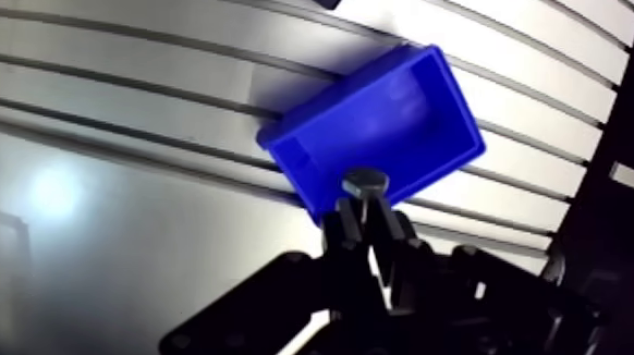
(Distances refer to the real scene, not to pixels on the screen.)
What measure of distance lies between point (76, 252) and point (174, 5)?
29.8cm

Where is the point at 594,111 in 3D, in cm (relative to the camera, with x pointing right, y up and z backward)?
(32.5, 7.5, -40.5)

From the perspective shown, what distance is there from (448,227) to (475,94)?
0.15 metres

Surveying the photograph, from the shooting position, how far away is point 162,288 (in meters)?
0.45

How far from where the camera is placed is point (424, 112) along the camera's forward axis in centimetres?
39.4

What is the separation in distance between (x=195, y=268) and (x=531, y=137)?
39.9 cm

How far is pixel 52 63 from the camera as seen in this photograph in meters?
0.35

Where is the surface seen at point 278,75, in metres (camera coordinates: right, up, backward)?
(-0.035, 0.093, -0.374)

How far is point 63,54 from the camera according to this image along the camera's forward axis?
1.130ft

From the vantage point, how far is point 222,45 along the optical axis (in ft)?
1.19

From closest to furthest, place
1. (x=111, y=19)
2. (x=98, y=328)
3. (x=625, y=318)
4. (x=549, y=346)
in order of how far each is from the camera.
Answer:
(x=549, y=346), (x=111, y=19), (x=98, y=328), (x=625, y=318)

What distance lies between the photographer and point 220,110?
38.3 centimetres

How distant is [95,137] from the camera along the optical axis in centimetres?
38.4

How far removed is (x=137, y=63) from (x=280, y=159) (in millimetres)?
164

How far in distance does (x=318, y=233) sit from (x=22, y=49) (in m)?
0.37

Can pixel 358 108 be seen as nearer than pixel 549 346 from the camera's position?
No

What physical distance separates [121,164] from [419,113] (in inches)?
11.78

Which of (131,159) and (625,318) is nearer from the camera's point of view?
(131,159)

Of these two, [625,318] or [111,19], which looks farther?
[625,318]

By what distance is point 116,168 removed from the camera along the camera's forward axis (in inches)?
15.22

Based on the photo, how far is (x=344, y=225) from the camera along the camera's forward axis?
0.505 feet

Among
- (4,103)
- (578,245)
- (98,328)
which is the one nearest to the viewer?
(4,103)

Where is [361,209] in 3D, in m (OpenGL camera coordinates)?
(0.018, -0.013, -0.168)
